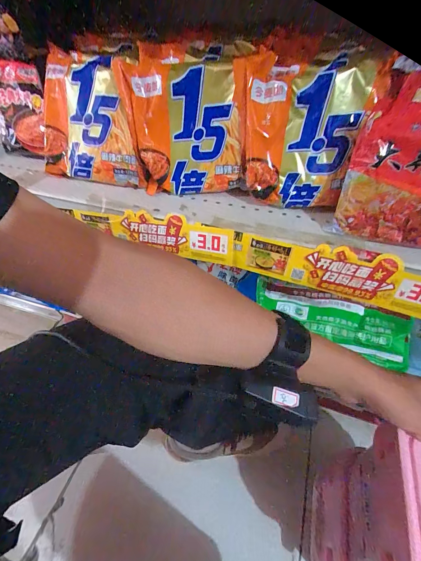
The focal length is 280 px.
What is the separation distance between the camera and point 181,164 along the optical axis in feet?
1.251

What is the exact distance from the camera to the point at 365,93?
30.5 cm

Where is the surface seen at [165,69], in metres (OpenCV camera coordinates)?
(-0.056, -0.258, 0.349)

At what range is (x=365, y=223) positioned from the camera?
0.317m

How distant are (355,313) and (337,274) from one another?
0.160 meters

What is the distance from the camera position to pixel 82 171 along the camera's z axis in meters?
0.414

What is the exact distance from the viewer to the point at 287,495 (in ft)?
1.962

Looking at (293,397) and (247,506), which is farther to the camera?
(247,506)

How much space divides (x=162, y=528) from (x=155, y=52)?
845mm

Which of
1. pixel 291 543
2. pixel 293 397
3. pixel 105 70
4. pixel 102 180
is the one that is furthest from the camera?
pixel 291 543

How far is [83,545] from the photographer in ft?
1.873

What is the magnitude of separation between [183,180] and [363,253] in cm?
24.4

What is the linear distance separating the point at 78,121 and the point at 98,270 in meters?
0.297

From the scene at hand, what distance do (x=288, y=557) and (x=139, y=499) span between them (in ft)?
1.042

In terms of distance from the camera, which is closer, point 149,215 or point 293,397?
point 293,397

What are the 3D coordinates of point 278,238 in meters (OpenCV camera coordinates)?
(0.082, -0.051, 0.343)

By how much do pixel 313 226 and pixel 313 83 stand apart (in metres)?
0.155

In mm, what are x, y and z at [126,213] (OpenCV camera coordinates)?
(-114, -91, 386)

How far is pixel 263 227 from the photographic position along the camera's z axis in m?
0.353

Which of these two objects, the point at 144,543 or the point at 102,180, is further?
the point at 144,543

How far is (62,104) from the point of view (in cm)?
40.4

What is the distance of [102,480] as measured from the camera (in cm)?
63.5

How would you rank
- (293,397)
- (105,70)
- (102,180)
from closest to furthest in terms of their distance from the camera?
1. (293,397)
2. (105,70)
3. (102,180)
